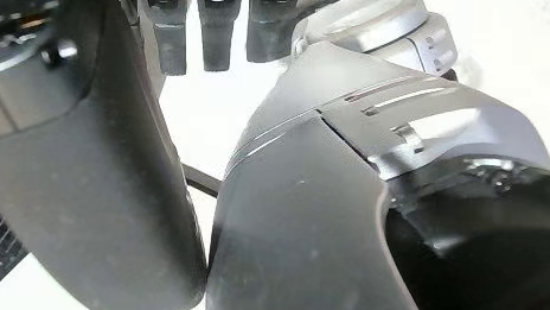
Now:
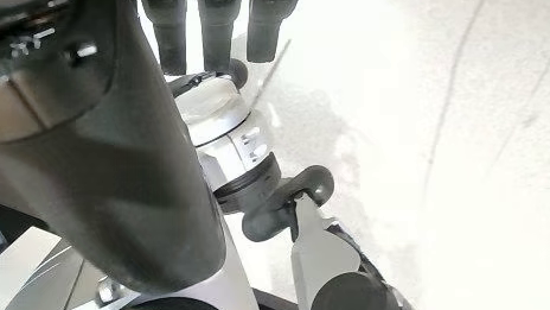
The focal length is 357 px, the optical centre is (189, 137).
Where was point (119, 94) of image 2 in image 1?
on the gripper
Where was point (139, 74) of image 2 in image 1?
on the gripper
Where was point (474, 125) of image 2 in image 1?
out of view
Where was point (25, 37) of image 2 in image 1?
on the gripper
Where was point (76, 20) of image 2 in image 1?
on the gripper
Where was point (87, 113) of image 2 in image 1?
on the gripper
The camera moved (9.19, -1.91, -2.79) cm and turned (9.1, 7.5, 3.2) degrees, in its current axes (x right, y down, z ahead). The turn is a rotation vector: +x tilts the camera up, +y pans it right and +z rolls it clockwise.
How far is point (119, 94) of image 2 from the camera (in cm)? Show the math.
In image 1: it moves with the camera, so can't triangulate
Estimated depth ~ 5.9 cm
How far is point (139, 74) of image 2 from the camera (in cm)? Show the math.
In image 1: it moves with the camera, so can't triangulate
Estimated depth ~ 6.1 cm
